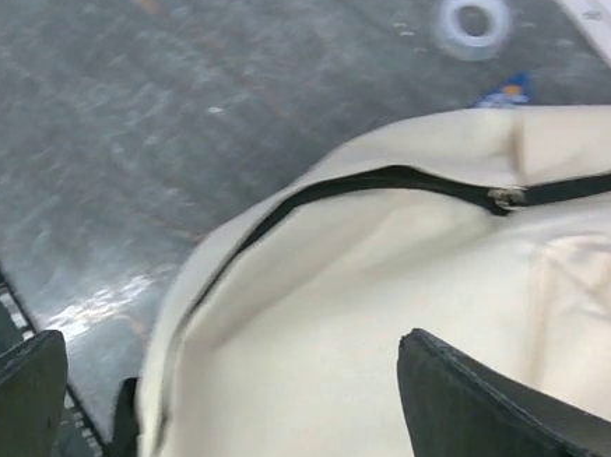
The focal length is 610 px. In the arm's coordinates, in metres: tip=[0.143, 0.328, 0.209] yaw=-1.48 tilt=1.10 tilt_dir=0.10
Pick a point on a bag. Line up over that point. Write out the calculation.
Bag: pixel (597, 242)
Where the gripper would land: (239, 369)
Offset right in the image ~ 0.159 m
Offset up in the image ~ 0.055 m
Image right, in the arm's axes = (cos(yaw), sin(yaw)) = (cos(-1.48), sin(-1.48)) = (0.091, -0.996)
Image up, in the arm's axes = (-sin(yaw), cos(yaw)) = (0.996, 0.091)
Move = offset right * image right + offset up * image up = 0.159 * (0.091, -0.996) + 0.055 * (0.996, 0.091) = (0.069, -0.153) m
New position = tip + move = (0.143, 0.328) + (0.069, -0.153) = (0.212, 0.175) m
Length of the move = sqrt(0.069**2 + (-0.153)**2) = 0.168 m
Lined up before the move (within 0.02 m)? 0.168 >= 0.02, so no
